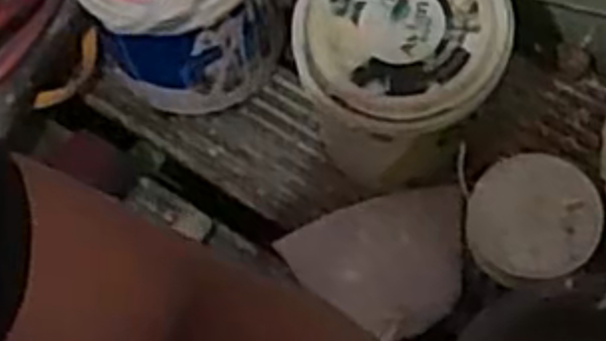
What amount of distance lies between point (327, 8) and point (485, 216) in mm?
213

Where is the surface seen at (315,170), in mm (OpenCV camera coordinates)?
(13, 0, 1140)

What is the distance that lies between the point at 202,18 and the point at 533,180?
0.983 feet

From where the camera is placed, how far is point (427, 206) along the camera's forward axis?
1010 mm

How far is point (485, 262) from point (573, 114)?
249 millimetres

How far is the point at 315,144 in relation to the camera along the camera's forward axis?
114.2 cm

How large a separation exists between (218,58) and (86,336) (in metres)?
0.731

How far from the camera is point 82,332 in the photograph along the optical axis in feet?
1.071

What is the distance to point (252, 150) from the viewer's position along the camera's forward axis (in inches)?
44.82

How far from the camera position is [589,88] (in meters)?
1.095

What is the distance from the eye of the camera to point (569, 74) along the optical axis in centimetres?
111.1

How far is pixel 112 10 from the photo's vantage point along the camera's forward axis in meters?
0.963

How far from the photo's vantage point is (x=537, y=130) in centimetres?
111.5

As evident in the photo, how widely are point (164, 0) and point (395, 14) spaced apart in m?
0.187

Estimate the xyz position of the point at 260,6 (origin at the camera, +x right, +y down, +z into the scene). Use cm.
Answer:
(-3.7, -14.2, 102.0)

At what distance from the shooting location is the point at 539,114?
3.670 feet

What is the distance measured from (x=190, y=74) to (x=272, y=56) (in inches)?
4.03

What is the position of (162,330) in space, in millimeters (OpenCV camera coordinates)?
(-40, 46, 337)
